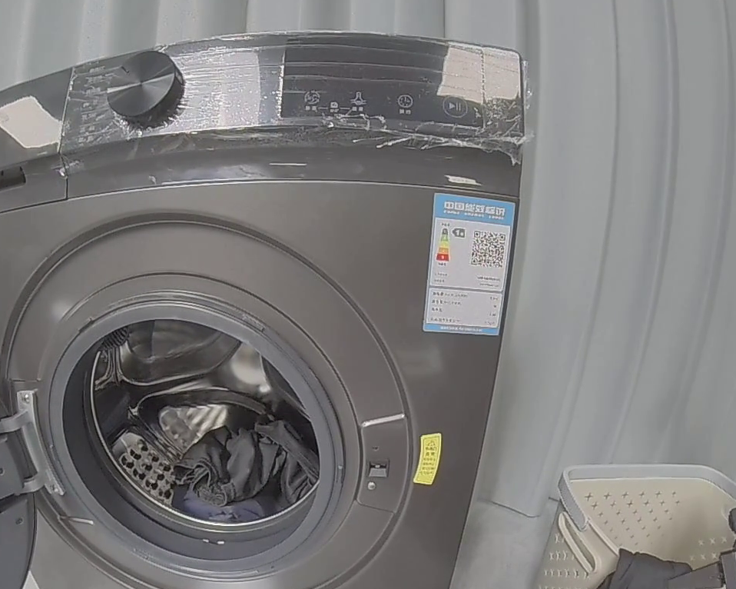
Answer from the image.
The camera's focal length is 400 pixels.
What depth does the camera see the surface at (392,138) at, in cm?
30 cm.

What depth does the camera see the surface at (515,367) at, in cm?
94 cm.

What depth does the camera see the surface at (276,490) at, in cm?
52 cm.

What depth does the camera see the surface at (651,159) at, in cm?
84 cm.

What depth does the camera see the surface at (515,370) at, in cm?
94 cm.

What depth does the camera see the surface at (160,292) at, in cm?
33 cm.

